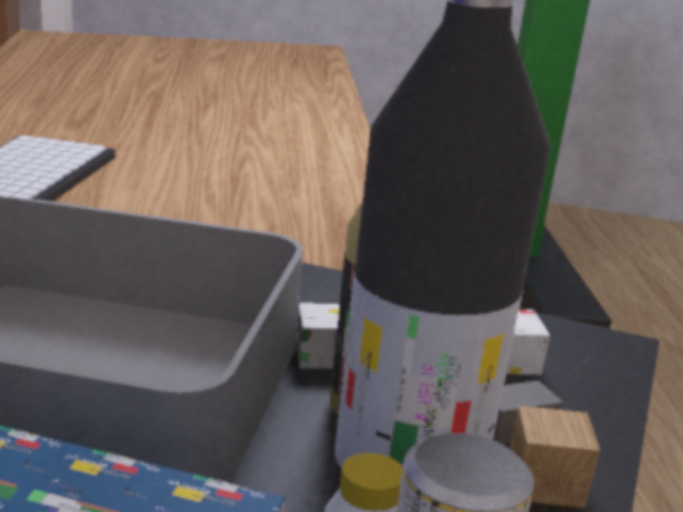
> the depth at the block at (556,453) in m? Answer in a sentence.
The block at (556,453) sits 0.59 meters from the camera.
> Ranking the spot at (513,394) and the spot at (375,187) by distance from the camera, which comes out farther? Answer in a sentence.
Measured from the camera, the farther of the spot at (513,394) and the spot at (375,187) is the spot at (513,394).
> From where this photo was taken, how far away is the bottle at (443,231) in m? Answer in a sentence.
The range from the camera to the bottle at (443,231) is 0.46 meters.
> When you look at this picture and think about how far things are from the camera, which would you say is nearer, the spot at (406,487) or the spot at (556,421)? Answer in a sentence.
Of the spot at (406,487) and the spot at (556,421), the lower depth value goes to the spot at (406,487).
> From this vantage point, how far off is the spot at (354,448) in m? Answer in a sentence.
Seen from the camera, the spot at (354,448) lies at a depth of 0.53 meters.
